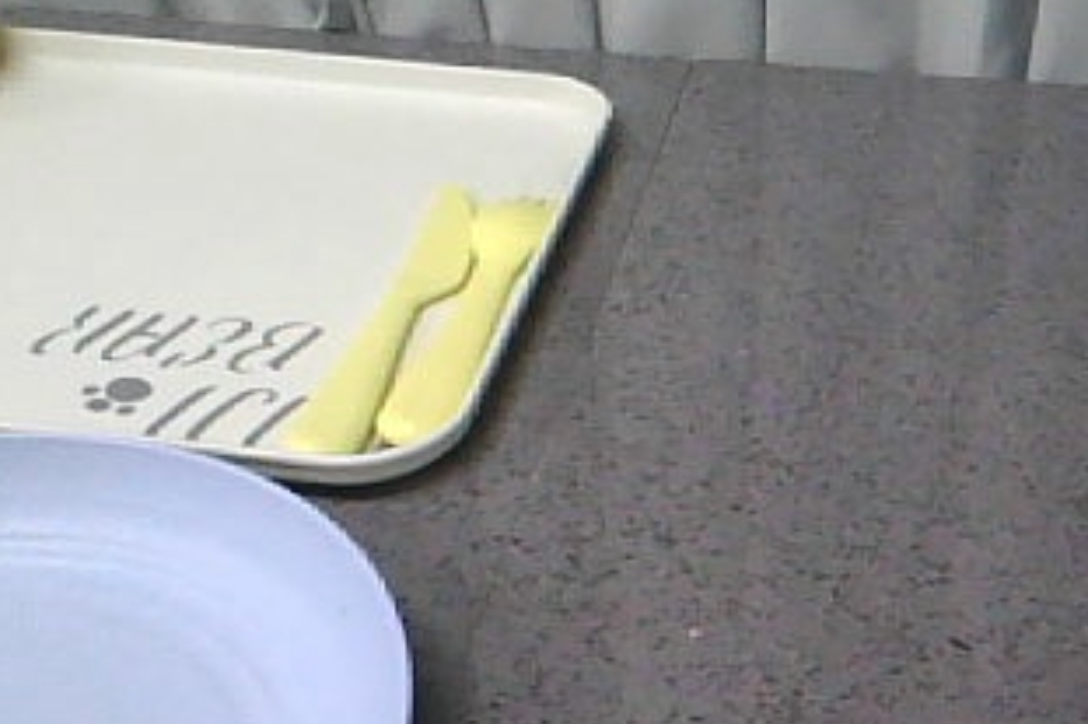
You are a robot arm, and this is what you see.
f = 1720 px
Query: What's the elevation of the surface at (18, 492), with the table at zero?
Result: around 0.8 inches
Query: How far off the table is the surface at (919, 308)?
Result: around 0.0 inches
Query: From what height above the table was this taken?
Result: around 11.6 inches
